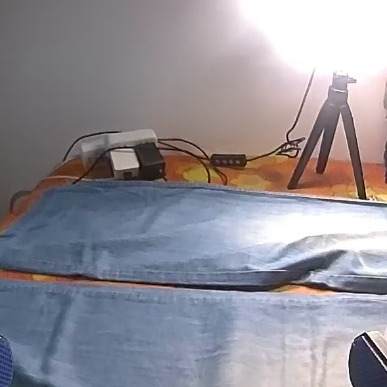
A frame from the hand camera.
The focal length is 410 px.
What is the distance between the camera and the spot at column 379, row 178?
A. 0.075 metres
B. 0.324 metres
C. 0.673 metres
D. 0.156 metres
C.
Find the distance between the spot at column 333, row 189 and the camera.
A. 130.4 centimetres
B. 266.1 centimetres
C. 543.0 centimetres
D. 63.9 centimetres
D.
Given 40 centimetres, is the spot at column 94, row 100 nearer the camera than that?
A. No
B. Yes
A.
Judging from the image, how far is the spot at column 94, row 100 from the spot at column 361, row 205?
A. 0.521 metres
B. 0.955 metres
A.
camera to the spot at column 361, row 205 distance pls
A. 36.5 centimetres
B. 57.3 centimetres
B.
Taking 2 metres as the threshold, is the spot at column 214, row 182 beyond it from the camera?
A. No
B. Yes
A.
